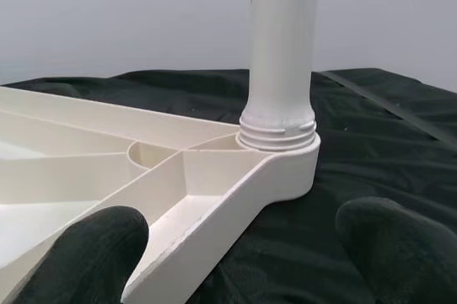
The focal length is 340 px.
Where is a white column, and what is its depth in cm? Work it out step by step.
Pixel: (277, 116)
Edge pixels: (251, 66), (311, 67)
Apparent size = √((311 − 251)² + (67 − 66)²) = 60 px
Actual size ≈ 3.5 cm
Distance = focal length × actual size / apparent size = 340 × 3.5 / 60 = 19.8 cm
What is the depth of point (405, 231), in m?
0.075
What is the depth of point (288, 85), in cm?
19.5
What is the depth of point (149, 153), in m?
0.226
